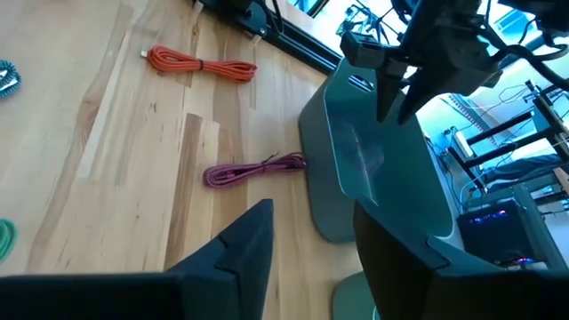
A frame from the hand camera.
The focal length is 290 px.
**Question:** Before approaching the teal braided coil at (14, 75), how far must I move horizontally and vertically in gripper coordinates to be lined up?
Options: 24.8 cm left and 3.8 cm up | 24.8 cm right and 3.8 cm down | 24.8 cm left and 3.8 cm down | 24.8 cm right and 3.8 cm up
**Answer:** 24.8 cm left and 3.8 cm up

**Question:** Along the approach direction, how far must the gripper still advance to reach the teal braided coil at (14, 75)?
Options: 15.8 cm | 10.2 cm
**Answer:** 15.8 cm

